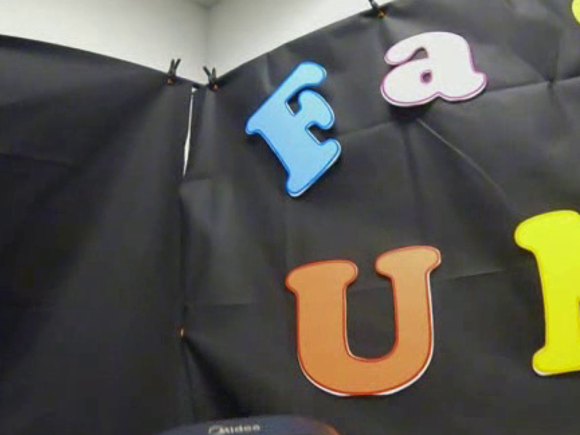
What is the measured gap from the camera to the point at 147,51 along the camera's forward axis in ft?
5.178

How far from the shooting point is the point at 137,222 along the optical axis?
0.946 meters

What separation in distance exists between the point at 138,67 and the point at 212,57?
29.48 inches

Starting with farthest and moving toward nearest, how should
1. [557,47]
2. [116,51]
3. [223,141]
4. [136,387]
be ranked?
[116,51], [223,141], [136,387], [557,47]

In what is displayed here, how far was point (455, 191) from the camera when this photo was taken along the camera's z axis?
2.285ft

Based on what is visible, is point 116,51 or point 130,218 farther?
point 116,51

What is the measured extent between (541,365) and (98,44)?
1754 millimetres

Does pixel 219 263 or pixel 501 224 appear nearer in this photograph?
pixel 501 224

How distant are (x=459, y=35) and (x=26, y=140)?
0.930 m

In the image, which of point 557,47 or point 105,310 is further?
point 105,310

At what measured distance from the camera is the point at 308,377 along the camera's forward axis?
0.735m

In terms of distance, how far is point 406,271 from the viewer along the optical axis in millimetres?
713

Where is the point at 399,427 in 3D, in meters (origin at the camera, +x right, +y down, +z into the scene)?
(0.187, 0.393, 0.615)

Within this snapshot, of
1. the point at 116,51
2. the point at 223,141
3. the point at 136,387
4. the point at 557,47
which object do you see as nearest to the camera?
the point at 557,47

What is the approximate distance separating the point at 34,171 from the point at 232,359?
0.626 metres

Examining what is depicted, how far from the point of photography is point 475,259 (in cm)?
64.3

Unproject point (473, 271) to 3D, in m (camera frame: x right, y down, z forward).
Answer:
(0.297, 0.092, 0.641)

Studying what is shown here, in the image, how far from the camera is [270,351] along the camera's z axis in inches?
31.17

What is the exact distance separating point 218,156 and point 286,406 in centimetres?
69.0

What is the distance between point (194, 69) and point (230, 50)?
55.0 cm

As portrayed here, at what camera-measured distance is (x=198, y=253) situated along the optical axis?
95.9cm

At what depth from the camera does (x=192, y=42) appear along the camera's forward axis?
177.7 centimetres

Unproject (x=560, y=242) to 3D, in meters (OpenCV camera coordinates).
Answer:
(0.411, 0.027, 0.557)
